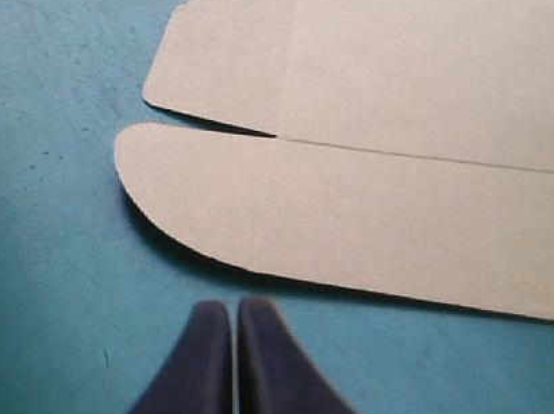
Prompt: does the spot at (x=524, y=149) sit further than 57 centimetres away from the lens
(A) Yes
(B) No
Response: (B)

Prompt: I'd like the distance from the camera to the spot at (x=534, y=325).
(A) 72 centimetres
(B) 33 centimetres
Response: (B)

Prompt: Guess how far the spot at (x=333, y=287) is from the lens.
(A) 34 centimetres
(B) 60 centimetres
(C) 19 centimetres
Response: (A)

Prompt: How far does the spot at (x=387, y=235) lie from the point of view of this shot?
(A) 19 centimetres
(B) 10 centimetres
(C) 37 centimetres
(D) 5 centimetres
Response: (C)

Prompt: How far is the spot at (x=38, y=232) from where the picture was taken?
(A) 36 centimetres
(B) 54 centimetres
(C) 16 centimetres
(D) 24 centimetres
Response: (A)

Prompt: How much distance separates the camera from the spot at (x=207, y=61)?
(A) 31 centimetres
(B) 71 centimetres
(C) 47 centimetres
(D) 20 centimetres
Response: (C)

